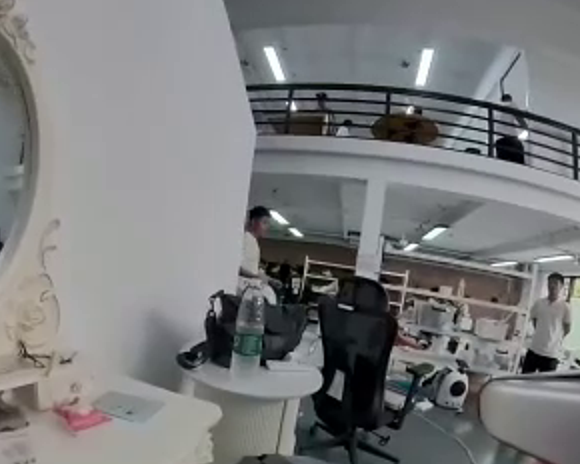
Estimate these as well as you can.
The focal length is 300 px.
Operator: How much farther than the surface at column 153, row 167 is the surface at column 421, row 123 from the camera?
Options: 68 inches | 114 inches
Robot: 114 inches
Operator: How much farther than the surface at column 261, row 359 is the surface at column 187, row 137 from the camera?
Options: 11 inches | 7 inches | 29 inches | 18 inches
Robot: 7 inches
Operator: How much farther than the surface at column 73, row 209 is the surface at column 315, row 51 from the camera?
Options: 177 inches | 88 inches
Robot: 177 inches
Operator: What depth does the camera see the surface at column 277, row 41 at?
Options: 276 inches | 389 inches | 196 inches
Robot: 196 inches
